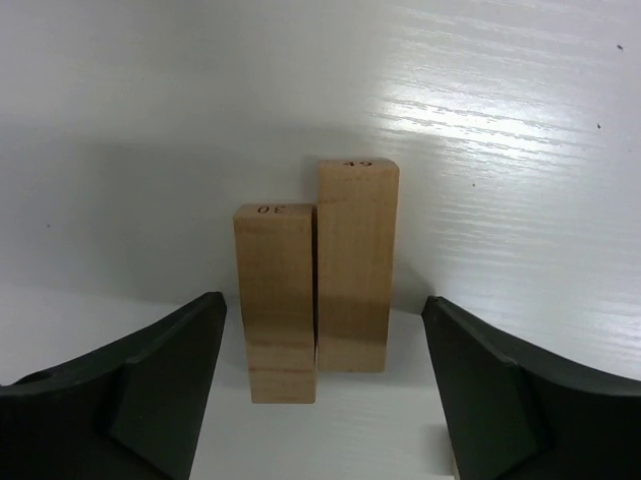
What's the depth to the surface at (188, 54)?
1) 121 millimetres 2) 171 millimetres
1
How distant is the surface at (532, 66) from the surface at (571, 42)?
12 millimetres.
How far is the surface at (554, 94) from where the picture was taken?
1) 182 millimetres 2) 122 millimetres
2
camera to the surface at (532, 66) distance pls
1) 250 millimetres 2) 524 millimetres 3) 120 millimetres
3
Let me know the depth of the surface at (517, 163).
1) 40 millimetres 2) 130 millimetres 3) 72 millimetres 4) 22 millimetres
2
